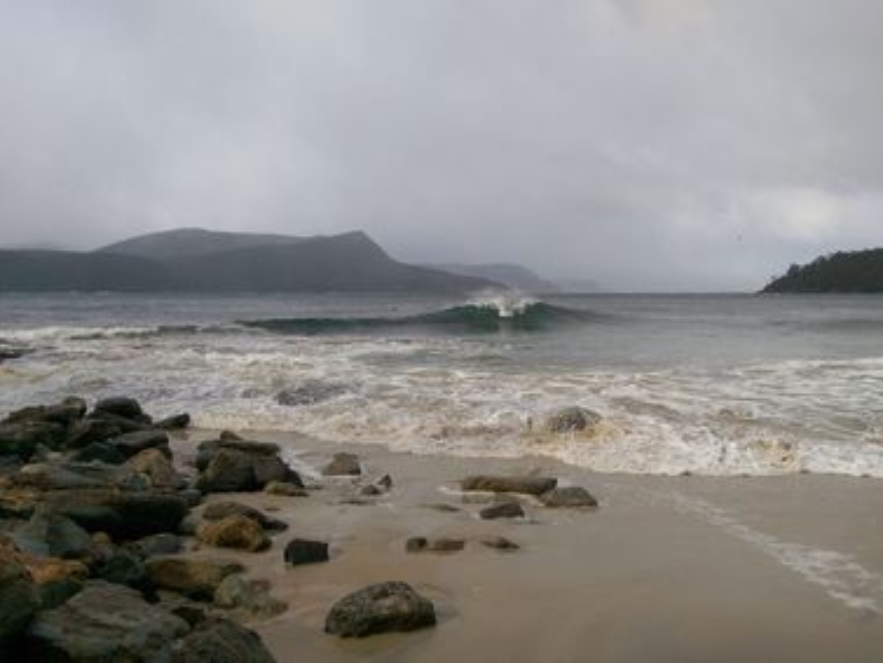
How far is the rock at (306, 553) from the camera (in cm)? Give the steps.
Opposite edges: (282, 551), (329, 551)
True span ≈ 35.6 cm
Apparent span = 329 - 282 = 47 px
Focal length ≈ 910 px
Distance = focal length · true span / apparent span = 910 · 35.6 / 47 = 689.3 cm
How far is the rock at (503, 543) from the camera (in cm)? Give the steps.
Opposite edges: (481, 541), (519, 545)
True span ≈ 31.0 cm
Apparent span = √((519 - 481)² + (545 - 541)²) = 38 px
Distance = focal length · true span / apparent span = 910 · 31.0 / 38 = 742.4 cm
